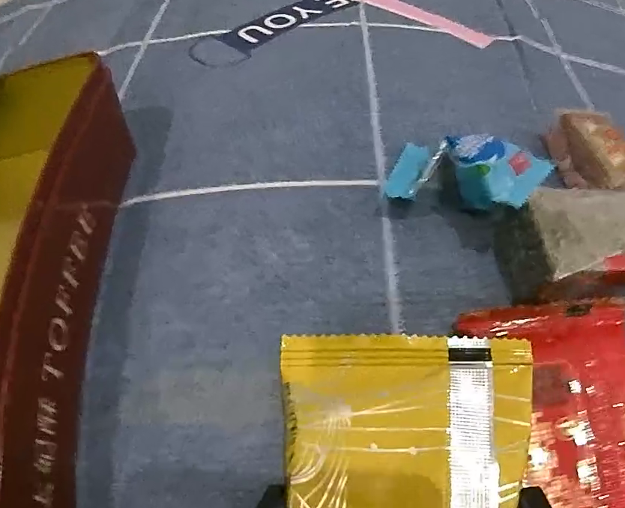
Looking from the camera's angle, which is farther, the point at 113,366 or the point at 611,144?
the point at 611,144

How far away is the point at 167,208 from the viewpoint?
17.3 cm

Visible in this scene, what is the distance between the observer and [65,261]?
132mm

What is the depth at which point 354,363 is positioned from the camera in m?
0.108

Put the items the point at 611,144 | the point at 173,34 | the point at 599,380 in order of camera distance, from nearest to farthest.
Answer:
the point at 599,380
the point at 611,144
the point at 173,34

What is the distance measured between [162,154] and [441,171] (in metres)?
0.115

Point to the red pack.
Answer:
(590, 437)

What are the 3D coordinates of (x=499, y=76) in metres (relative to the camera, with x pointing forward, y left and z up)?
(0.222, -0.093, 0.101)

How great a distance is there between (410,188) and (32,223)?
123 millimetres

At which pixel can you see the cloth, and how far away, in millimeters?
(186, 303), 150 millimeters

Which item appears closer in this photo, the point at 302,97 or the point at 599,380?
the point at 599,380

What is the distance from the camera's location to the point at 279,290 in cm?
15.2

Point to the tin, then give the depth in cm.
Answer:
(58, 303), 12.6 cm

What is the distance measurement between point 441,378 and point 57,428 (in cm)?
11.1

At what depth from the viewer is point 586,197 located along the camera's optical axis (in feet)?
0.466

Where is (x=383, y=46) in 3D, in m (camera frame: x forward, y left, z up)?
(0.231, -0.032, 0.114)

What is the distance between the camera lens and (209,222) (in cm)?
16.8

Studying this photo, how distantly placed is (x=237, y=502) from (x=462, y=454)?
66 mm

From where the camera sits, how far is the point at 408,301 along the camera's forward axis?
149 mm

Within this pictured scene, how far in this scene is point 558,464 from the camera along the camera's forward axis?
0.105m
